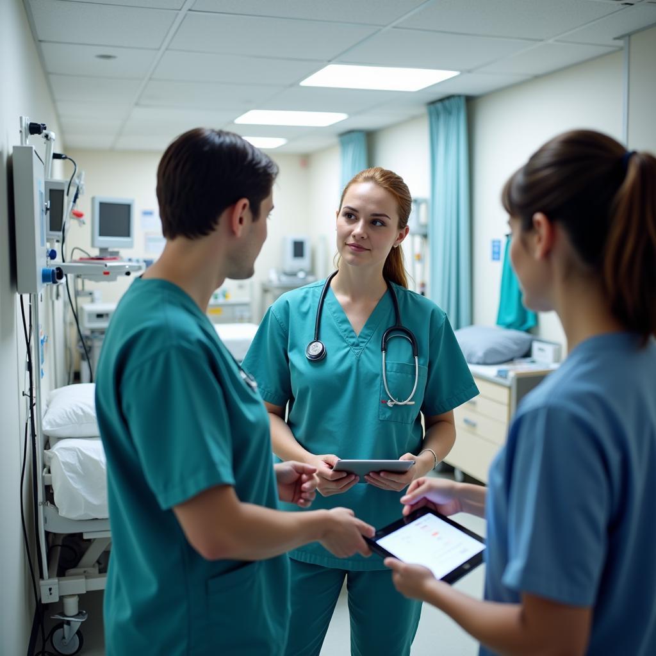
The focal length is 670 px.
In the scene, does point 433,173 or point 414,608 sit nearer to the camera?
point 414,608

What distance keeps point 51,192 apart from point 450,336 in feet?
5.11

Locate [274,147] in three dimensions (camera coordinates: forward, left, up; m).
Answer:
(7.30, 0.58, 1.97)

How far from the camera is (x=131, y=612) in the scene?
1.02 meters

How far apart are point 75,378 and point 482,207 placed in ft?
13.8

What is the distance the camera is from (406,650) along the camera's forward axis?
5.25 ft

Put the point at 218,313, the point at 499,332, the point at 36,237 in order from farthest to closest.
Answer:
the point at 218,313 > the point at 499,332 > the point at 36,237

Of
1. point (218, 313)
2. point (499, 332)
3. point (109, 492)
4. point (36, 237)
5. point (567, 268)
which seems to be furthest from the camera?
point (218, 313)

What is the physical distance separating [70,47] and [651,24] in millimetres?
2775

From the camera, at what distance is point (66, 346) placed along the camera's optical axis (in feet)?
18.8

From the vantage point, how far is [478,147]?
464cm

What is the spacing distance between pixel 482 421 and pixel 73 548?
2.21m

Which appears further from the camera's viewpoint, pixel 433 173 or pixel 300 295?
pixel 433 173

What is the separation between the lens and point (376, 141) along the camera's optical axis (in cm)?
622

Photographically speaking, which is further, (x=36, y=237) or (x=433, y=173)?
(x=433, y=173)

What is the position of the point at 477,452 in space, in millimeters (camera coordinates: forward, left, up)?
(3848, -860, -716)

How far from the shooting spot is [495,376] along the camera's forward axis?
145 inches

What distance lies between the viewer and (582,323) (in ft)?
2.77

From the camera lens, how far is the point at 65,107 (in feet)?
16.0

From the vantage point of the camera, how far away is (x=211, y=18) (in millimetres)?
2883

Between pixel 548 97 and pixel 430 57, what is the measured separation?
90cm

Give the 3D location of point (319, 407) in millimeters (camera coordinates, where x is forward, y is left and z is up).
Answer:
(1603, 21, -189)

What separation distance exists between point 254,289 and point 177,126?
248cm
